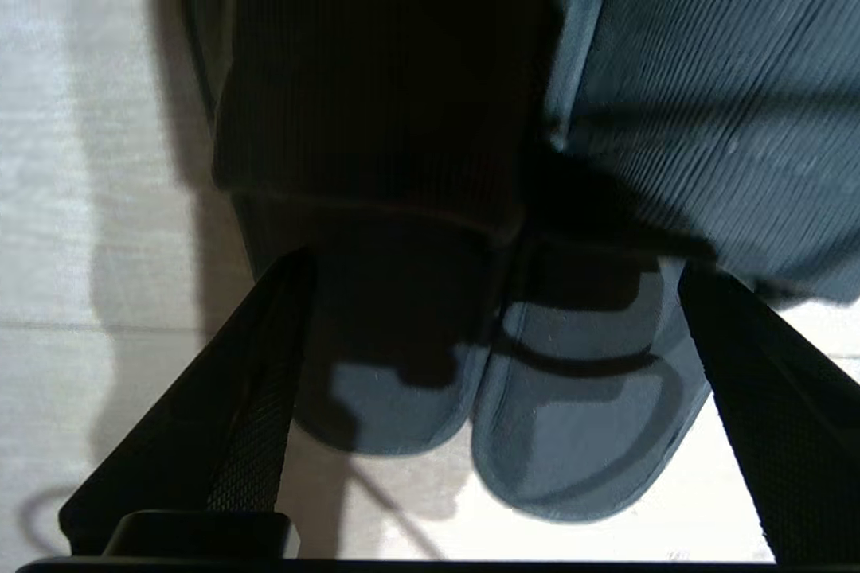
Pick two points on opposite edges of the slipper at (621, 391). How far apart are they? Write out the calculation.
Real size ~ 7.7 cm
Edge pixels: (492, 353), (696, 414)
Size in pixels = sqrt((696 - 492)**2 + (414 - 353)**2) = 213 px
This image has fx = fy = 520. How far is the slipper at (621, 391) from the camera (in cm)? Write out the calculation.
Depth = focal length * real size / size in pixels = 520 * 7.7 / 213 = 18.8 cm
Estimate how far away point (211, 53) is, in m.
0.136
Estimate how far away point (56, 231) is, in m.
0.162
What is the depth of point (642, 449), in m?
0.191
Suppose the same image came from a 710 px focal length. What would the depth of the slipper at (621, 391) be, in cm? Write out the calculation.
Depth = focal length * real size / size in pixels = 710 * 7.7 / 213 = 25.7 cm
